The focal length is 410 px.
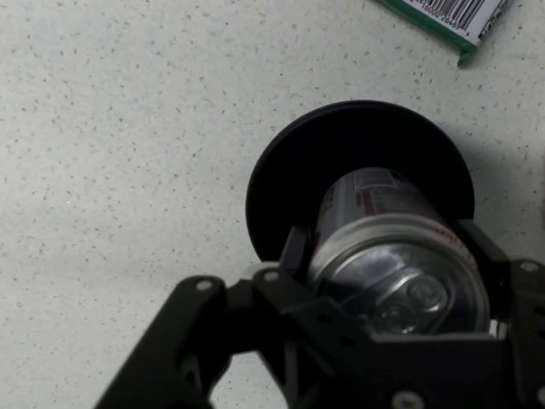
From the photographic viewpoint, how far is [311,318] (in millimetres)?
93

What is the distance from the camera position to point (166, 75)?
0.265 meters

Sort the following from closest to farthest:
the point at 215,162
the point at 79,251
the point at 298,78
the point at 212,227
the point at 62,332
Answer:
the point at 298,78, the point at 215,162, the point at 212,227, the point at 79,251, the point at 62,332

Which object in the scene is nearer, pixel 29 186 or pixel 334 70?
pixel 334 70

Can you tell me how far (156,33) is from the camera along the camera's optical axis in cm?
25.5

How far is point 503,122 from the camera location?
0.819 ft

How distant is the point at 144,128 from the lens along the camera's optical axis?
0.280 m

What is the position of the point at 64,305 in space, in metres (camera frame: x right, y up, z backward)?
(-0.165, -0.080, -0.346)

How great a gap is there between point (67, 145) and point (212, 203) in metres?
0.103

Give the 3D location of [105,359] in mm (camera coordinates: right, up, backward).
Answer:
(-141, -132, -366)

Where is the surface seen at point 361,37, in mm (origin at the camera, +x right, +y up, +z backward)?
(53, 99, -241)

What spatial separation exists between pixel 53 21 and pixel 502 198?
1.006 ft

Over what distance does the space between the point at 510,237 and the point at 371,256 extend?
200mm

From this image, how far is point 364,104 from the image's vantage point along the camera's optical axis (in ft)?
0.664

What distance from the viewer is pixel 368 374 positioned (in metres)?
0.074

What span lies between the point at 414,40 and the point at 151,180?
0.636ft

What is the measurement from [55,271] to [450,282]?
1.000 ft

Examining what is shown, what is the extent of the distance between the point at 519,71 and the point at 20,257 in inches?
14.64

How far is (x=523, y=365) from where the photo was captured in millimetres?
73

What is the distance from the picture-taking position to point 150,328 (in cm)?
10.2

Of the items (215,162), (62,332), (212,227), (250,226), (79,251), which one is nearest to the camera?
(250,226)

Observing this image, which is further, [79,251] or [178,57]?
[79,251]

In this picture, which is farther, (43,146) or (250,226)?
(43,146)
